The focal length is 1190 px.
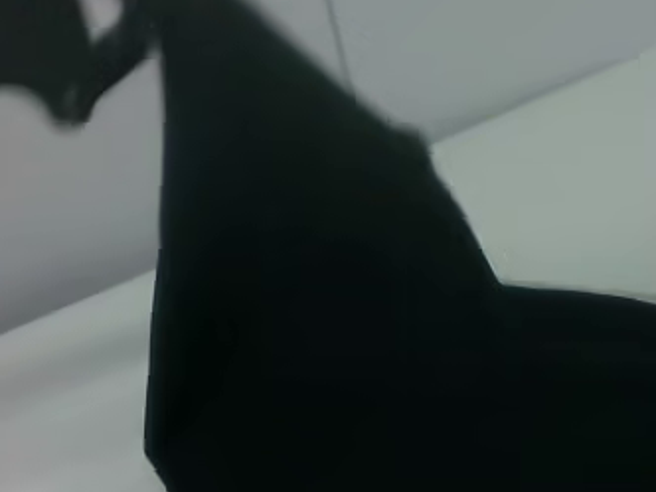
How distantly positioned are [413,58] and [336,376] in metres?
0.582

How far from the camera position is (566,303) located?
0.556 m

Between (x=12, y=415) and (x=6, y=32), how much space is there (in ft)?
0.679

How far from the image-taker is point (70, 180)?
955mm

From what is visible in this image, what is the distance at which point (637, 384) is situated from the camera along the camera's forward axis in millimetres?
448

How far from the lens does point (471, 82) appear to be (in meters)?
1.076

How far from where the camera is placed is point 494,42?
3.553ft

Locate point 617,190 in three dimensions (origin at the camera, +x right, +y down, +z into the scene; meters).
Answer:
(0.180, -0.035, 0.738)

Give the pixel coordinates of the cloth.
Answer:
[546,481]

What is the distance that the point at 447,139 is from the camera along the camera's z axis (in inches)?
40.40

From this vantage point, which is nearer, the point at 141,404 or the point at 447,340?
the point at 447,340

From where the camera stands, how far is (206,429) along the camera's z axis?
1.716ft

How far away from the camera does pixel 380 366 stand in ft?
1.657

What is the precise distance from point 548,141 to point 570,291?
1.192 ft

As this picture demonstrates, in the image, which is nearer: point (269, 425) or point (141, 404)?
point (269, 425)

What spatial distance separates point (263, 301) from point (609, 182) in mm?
327

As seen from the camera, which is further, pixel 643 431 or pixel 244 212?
pixel 244 212

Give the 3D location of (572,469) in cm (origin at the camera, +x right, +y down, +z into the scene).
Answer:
(8.4, 7.7, 40.9)
